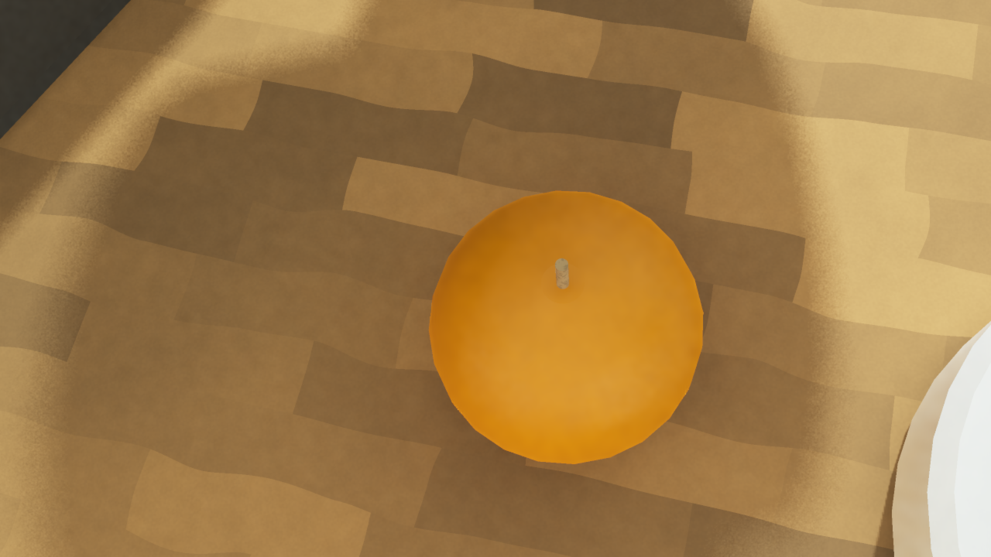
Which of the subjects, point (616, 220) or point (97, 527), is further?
point (97, 527)

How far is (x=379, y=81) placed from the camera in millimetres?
297

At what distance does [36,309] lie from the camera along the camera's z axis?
0.922 ft

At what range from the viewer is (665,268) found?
0.724ft

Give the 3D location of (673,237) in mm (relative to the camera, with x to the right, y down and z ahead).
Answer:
(45, -10, 274)

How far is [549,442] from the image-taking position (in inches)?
8.68

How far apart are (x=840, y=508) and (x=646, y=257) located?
0.263 ft

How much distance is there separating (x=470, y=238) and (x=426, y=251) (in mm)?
50

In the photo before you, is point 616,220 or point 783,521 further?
point 783,521

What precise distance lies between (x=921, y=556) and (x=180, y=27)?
0.775ft

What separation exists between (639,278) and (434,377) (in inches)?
2.80

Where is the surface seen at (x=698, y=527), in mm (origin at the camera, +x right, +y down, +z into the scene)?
(47, 58, 249)

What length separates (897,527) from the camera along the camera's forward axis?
0.237m

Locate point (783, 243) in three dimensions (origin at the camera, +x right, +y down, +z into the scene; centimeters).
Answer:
(7.3, -0.9, 27.1)

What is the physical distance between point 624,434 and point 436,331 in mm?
45

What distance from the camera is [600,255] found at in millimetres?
216

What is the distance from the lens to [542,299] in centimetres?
21.3

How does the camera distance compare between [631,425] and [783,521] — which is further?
[783,521]

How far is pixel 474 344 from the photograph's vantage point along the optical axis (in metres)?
0.217

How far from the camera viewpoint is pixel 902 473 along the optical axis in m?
0.240

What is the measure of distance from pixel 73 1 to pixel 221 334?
0.100 meters
